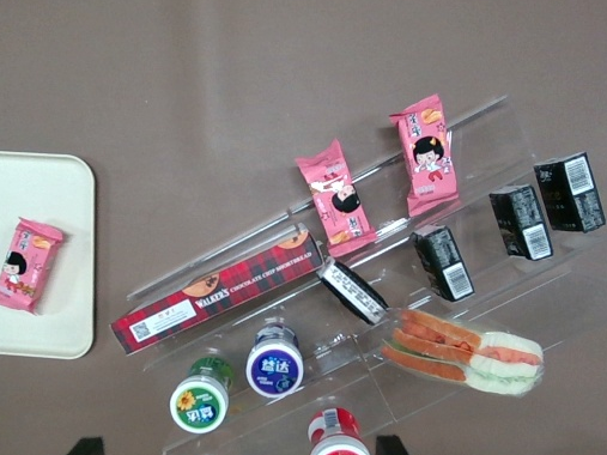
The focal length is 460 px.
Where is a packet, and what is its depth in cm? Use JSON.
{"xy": [420, 125], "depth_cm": 50.2}
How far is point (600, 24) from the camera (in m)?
0.545
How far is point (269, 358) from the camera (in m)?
0.437
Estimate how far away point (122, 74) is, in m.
0.570
